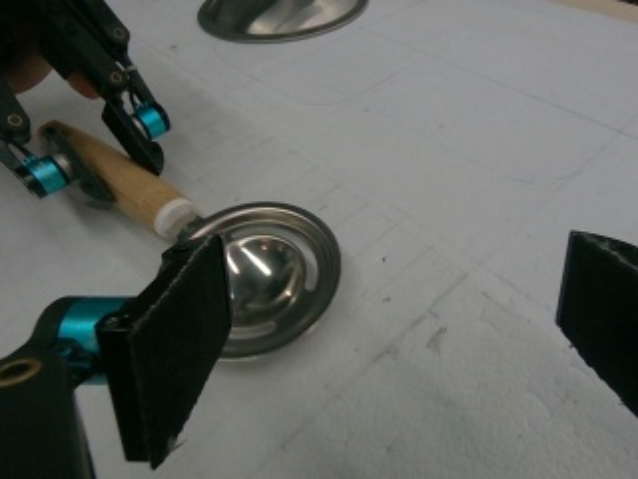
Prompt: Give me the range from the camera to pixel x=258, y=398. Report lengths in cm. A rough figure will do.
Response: about 15 centimeters

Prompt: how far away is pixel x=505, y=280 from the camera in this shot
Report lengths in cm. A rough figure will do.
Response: about 17 centimeters

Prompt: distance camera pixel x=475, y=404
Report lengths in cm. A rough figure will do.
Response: about 14 centimeters

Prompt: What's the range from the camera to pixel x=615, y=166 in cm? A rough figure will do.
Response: about 20 centimeters

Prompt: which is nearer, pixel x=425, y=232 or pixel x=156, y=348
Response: pixel x=156, y=348

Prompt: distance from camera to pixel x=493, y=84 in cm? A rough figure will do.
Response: about 26 centimeters

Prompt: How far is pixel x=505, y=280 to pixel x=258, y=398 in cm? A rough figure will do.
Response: about 10 centimeters

